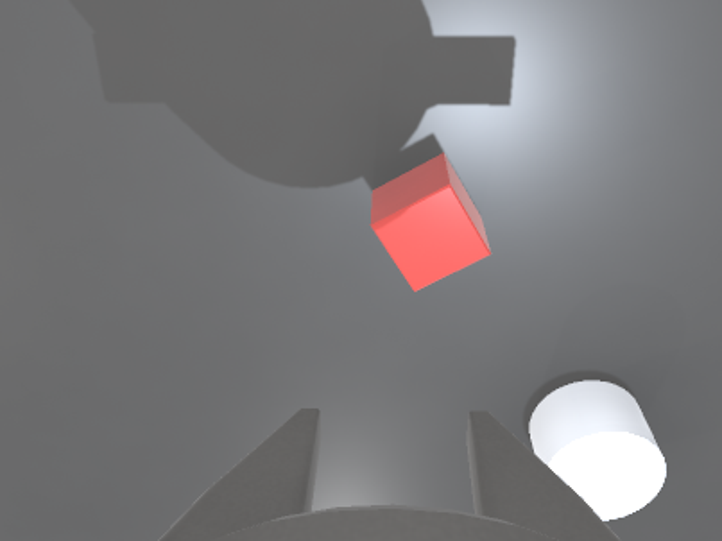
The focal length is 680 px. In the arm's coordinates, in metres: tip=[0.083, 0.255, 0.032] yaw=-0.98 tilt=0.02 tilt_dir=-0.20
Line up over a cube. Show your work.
Cube: at (429, 223)
Where the gripper would land: (392, 224)
Offset right in the picture ≈ 0.011 m
Offset up in the picture ≈ 0.001 m
Picture right, in the arm's axes = (cos(yaw), sin(yaw)) = (cos(-0.98), sin(-0.98)) = (0.557, -0.830)
Picture up, in the arm's axes = (-sin(yaw), cos(yaw)) = (0.830, 0.557)
Move = offset right × picture right + offset up × picture up = 0.011 × (0.557, -0.830) + 0.001 × (0.830, 0.557) = (0.007, -0.009) m
Target = tip + move = (0.083, 0.255) + (0.007, -0.009) = (0.090, 0.246) m
Length of the move = √(0.007² + (-0.009)²) = 0.011 m
Lined up before moving (within 0.02 m)? 0.011 < 0.02, so yes
